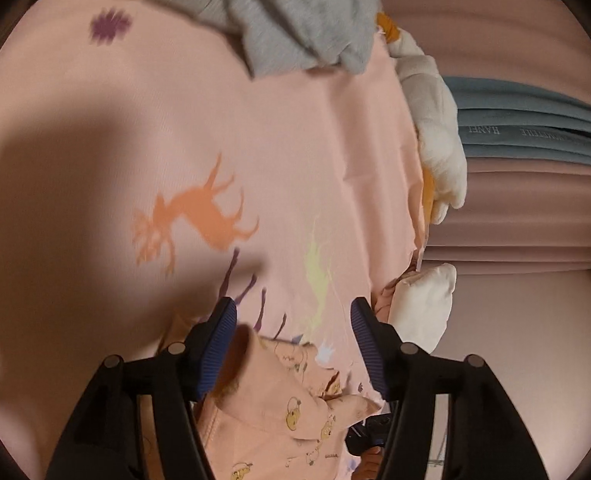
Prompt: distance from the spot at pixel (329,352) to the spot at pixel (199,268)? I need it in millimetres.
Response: 225mm

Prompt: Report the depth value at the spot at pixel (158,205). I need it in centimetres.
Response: Somewhere near 10.4cm.

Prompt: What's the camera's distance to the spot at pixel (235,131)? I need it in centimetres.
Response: I'd estimate 14.8cm.

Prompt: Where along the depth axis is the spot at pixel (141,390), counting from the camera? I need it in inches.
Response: It's 2.4in away.

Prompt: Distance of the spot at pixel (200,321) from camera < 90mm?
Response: No.

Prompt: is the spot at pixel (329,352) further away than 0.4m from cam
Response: No.

